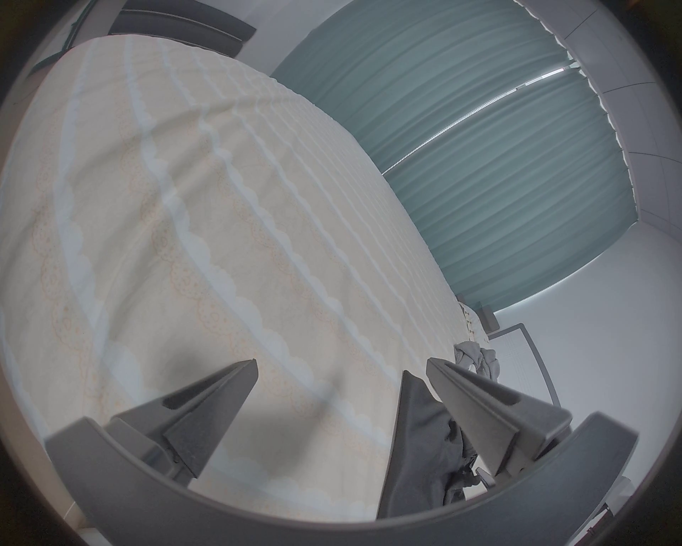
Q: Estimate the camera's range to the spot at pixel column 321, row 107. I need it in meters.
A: 1.315 m
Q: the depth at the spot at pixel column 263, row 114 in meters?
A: 0.255 m
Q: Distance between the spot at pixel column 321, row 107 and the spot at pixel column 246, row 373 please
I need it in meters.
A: 1.990 m
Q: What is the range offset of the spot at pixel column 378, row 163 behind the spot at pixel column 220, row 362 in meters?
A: 1.294 m
